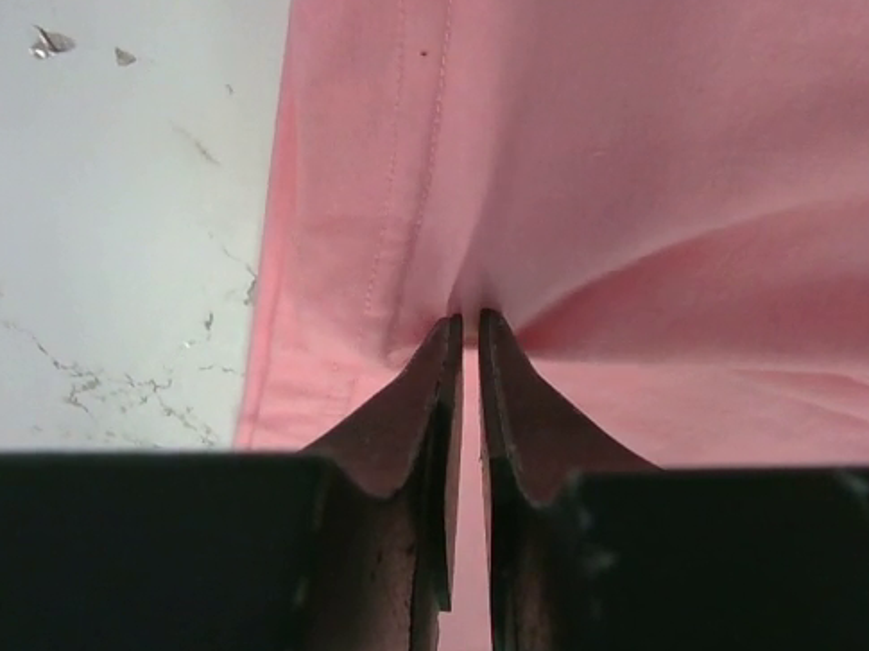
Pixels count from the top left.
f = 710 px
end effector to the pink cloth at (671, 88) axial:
1.2 cm
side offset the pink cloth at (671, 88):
right 3.4 cm
